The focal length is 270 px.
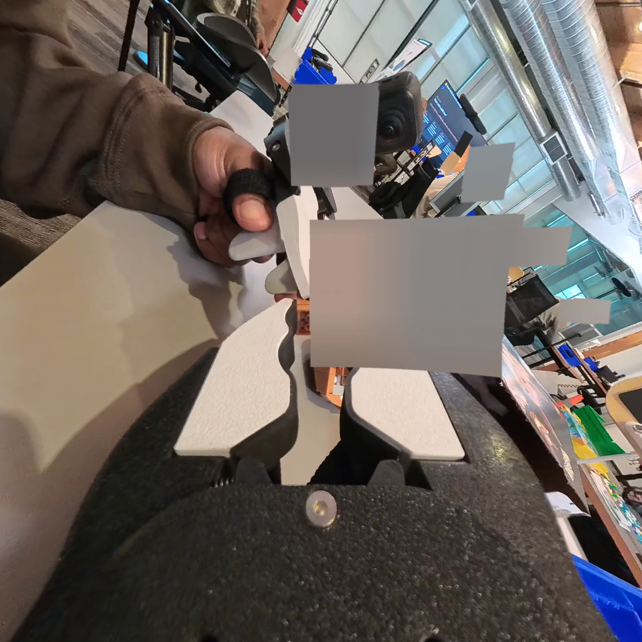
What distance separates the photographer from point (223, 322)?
217 millimetres

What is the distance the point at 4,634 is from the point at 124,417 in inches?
2.99

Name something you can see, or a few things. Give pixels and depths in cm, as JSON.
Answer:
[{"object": "brown block", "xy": [324, 384], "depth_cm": 22.3}]

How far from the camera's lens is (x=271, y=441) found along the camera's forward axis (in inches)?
2.72

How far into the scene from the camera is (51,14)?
208 mm

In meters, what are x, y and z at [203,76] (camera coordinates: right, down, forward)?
(-0.637, -1.328, 1.461)

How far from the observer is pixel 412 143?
0.664 feet

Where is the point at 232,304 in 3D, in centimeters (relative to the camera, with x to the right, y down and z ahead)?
(-7.7, -1.5, 23.3)

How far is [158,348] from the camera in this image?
17.4 centimetres

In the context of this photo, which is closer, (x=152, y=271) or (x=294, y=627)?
(x=294, y=627)

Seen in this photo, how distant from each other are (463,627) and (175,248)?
0.842ft

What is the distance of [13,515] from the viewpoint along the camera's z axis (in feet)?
0.35

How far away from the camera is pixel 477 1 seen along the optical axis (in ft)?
13.05

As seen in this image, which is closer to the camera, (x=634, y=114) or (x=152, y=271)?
(x=152, y=271)

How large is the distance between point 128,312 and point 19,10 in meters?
0.24

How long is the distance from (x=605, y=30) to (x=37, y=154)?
6117 millimetres

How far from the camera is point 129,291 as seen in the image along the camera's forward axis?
0.18 metres

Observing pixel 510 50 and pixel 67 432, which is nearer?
pixel 67 432
